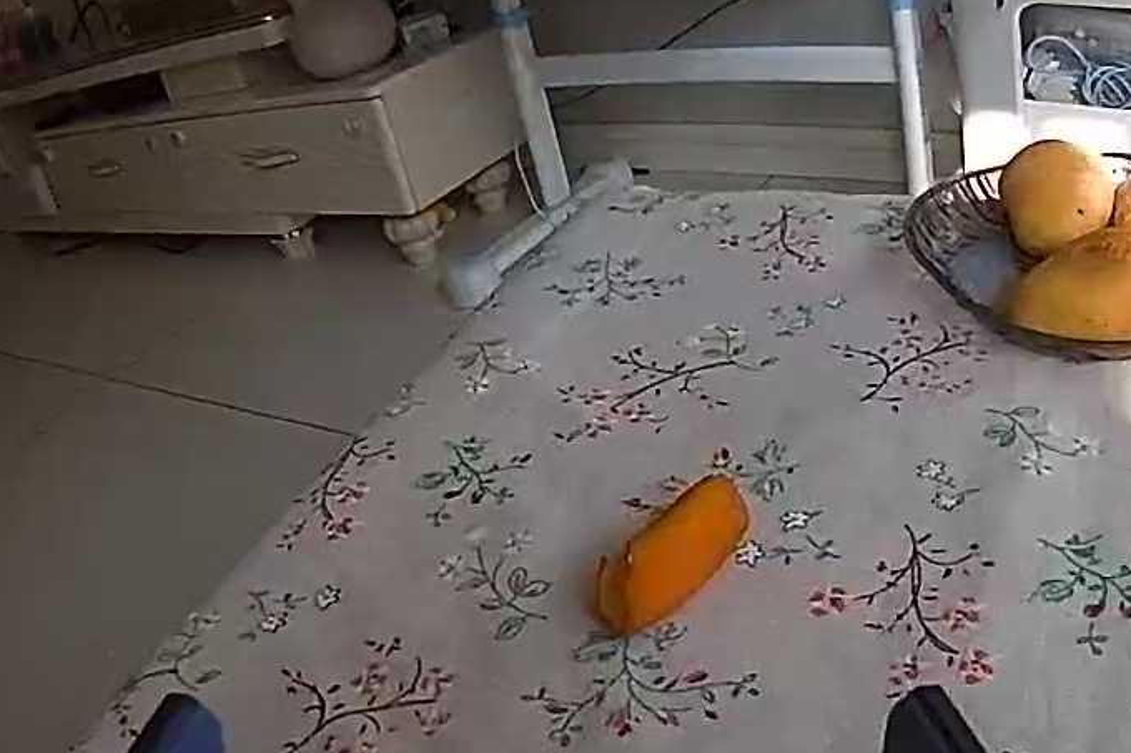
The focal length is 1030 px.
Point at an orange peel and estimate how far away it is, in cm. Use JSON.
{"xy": [672, 554], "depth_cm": 26.1}
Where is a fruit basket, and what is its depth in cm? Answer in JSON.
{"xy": [1096, 255], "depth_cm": 30.5}
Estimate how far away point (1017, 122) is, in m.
1.07
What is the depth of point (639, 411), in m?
0.34
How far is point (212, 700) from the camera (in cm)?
27.0
